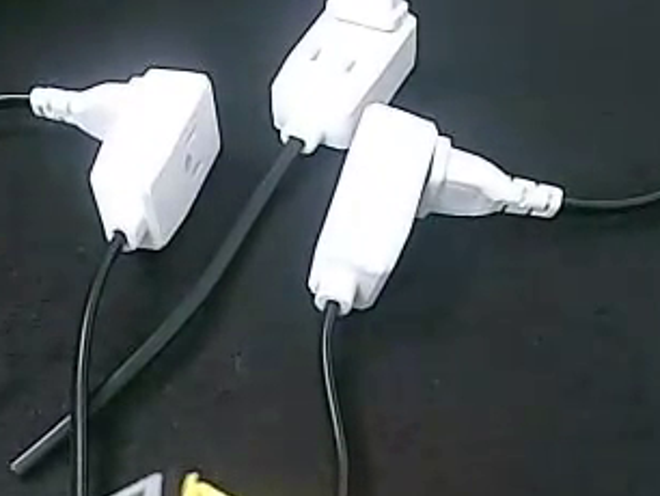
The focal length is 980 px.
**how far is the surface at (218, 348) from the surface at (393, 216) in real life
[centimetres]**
Approximately 5.6 centimetres.

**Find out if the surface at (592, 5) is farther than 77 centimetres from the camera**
No.

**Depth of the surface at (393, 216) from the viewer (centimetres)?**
Estimated at 25.4 centimetres.

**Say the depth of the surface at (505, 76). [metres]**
The surface at (505, 76) sits about 0.322 metres away.

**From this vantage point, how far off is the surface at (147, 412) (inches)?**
About 9.6 inches.

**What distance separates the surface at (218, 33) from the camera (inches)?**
It's roughly 13.2 inches from the lens.

